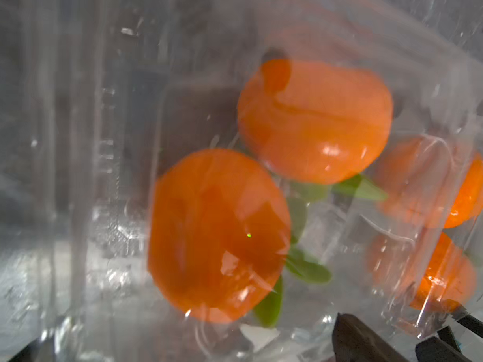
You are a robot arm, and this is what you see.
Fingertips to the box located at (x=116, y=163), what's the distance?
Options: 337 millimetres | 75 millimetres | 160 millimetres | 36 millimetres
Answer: 75 millimetres
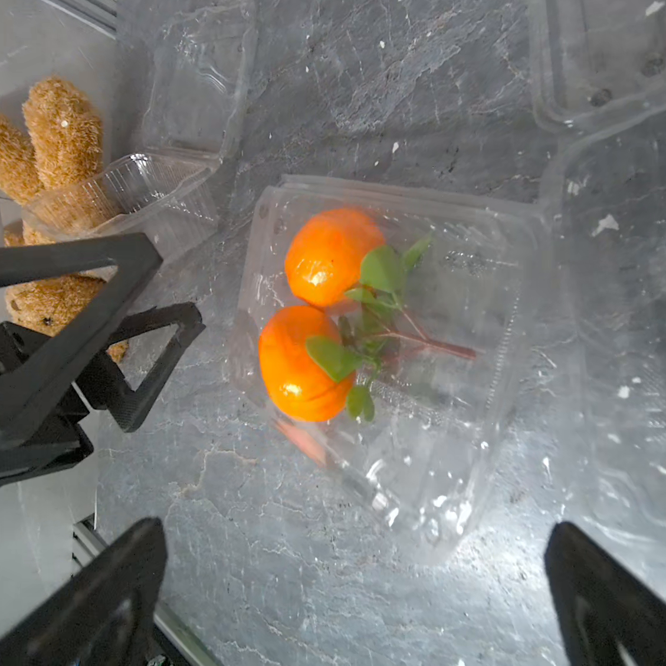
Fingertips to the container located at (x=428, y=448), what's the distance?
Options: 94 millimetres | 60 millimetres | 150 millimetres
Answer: 150 millimetres
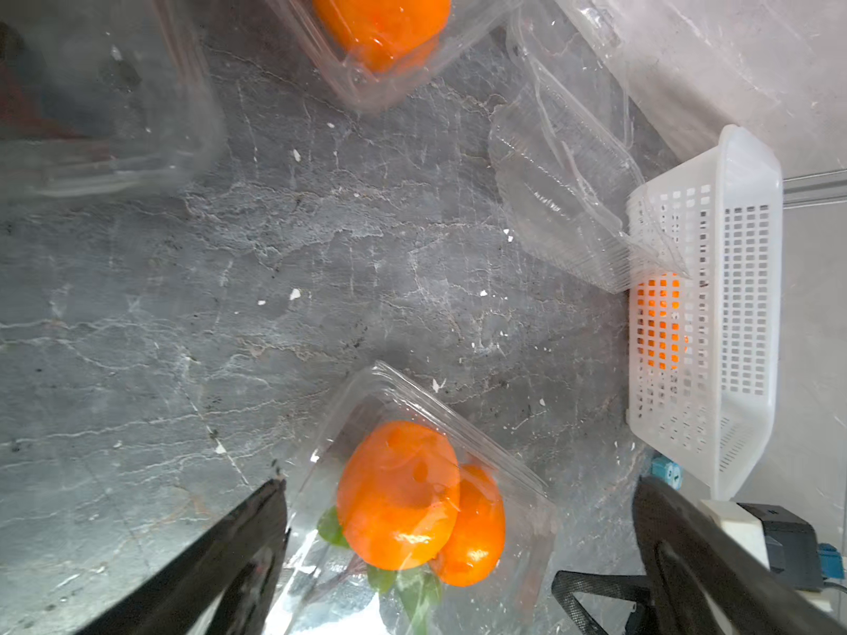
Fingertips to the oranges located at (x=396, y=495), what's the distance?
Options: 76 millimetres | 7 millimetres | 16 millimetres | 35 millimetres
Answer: 76 millimetres
